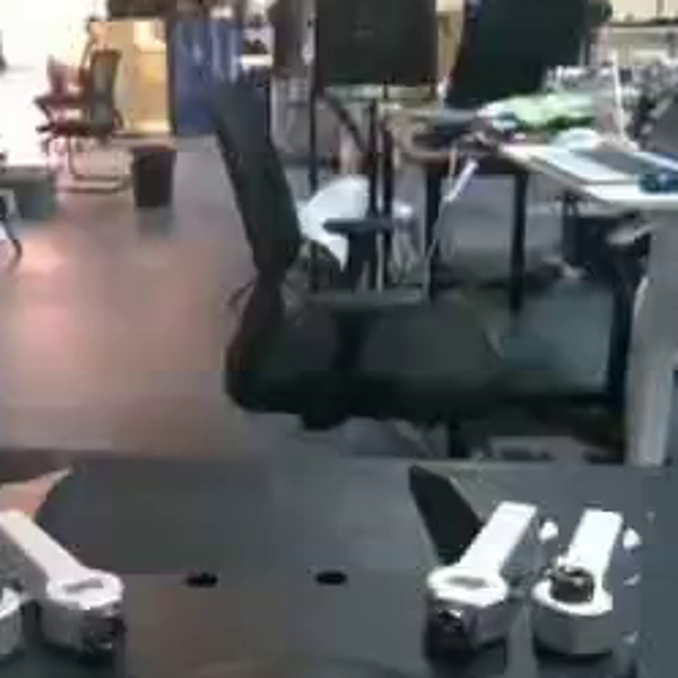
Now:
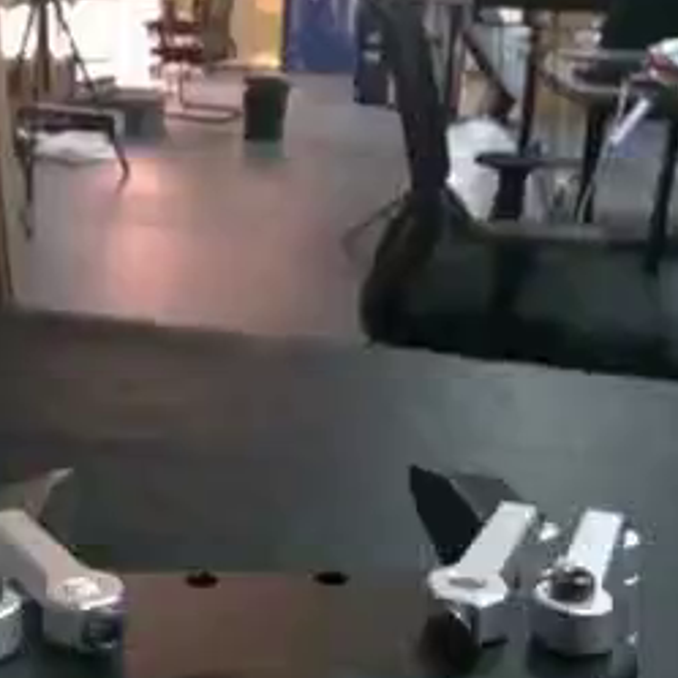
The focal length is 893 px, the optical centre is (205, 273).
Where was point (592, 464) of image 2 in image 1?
[305, 541]
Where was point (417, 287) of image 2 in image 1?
[271, 358]
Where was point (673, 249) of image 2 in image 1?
[533, 283]
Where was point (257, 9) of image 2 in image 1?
[142, 78]
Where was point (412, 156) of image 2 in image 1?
[254, 241]
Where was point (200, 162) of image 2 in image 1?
[92, 234]
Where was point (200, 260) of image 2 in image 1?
[92, 335]
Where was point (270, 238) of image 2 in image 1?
[160, 306]
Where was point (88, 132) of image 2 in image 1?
out of view
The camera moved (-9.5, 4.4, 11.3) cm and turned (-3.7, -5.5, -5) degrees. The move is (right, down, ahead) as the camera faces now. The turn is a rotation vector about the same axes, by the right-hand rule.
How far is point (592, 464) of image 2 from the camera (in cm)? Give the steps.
In image 1: (305, 541)
Lens distortion: small
Corrected for the turn = (305, 541) rotated by (3.7, 5.5, 5) degrees = (369, 494)
Parallax in x = 369 − 592 = -223 px
Pixels from centre = 369 − 205 = 164 px
Depth = (focal length × move right − pixels from centre × move ahead) ÷ parallax = (893 × (-9.5) − 164 × 11.3) ÷ (-223) = (-8483.5 − 1853.2) ÷ (-223) = -10336.7 ÷ (-223) = 46.4 cm
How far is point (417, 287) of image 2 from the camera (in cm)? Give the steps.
In image 1: (271, 358)
Lens distortion: small
Corrected for the turn = (271, 358) rotated by (3.7, 5.5, 5) degrees = (352, 310)
Parallax in x = 352 − 417 = -65 px
Pixels from centre = 352 − 205 = 147 px
Depth = (focal length × move right − pixels from centre × move ahead) ÷ parallax = (893 × (-9.5) − 147 × 11.3) ÷ (-65) = (-8483.5 − 1661.1) ÷ (-65) = -10144.6 ÷ (-65) = 156.1 cm
